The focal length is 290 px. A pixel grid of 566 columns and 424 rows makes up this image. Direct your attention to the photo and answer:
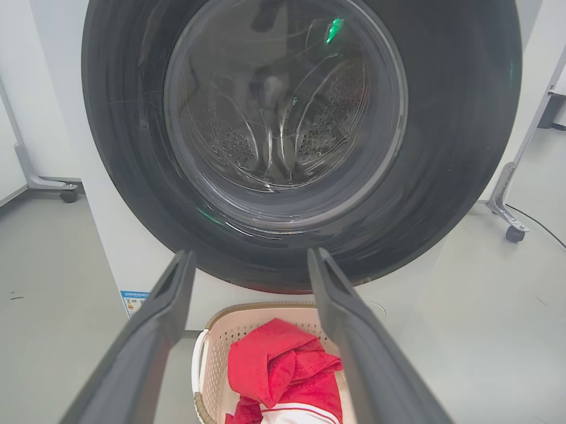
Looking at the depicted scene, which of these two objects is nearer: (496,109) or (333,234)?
(496,109)

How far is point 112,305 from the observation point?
615mm

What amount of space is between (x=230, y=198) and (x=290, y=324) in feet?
0.792

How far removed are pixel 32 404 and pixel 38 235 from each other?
1.969ft

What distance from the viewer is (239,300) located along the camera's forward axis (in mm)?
511

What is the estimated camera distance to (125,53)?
0.307 metres

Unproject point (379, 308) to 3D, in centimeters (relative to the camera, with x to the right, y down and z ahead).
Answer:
(17.5, 18.0, 54.1)

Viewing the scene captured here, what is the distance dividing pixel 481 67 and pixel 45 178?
1.252 metres

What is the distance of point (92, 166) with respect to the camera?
14.90 inches

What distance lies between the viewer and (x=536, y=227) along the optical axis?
1.144 m

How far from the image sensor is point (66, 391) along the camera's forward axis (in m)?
0.438

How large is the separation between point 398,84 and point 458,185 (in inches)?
5.22

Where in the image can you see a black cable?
(565,247)

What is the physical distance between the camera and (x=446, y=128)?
33.7 centimetres

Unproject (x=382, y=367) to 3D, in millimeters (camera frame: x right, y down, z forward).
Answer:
(21, 33, 62)

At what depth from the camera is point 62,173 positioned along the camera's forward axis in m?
0.941

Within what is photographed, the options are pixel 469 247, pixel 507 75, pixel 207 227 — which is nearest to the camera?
pixel 507 75

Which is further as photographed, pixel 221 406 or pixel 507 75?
pixel 221 406
